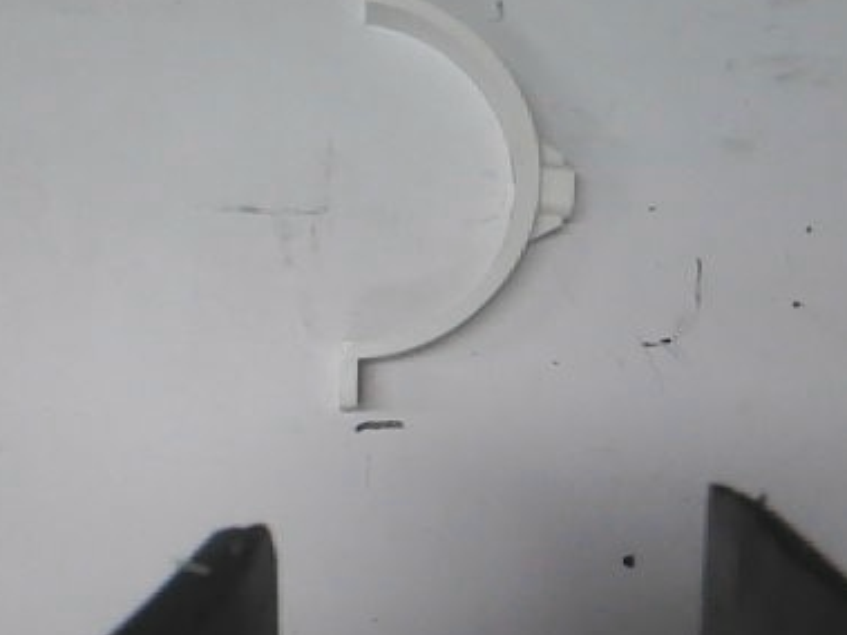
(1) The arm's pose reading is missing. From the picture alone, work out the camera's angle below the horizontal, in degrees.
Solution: 82
